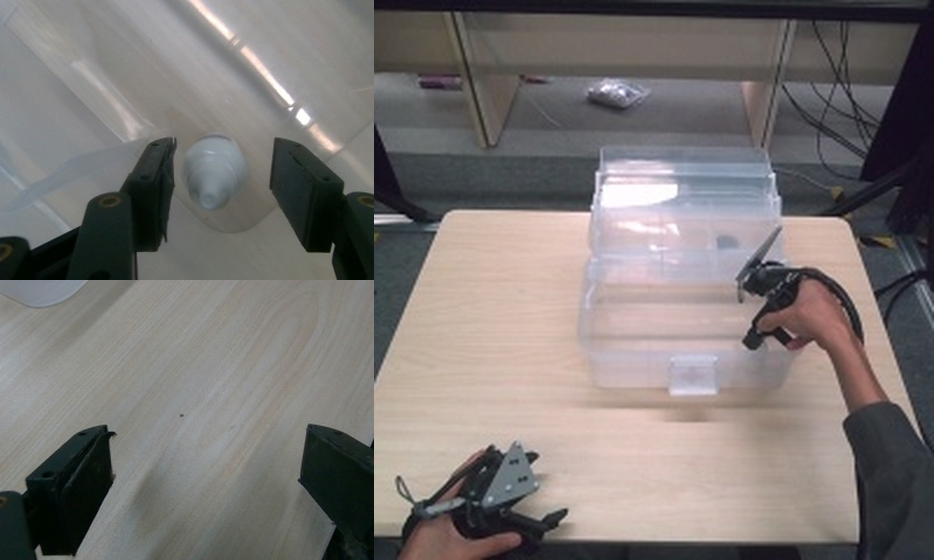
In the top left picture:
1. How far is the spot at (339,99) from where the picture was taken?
15.5 centimeters
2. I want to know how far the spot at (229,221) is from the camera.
17.3 centimeters
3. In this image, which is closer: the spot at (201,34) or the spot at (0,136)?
the spot at (201,34)
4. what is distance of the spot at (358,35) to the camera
14.9 centimeters
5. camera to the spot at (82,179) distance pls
18.2 centimeters
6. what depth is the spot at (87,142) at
17.8 centimeters
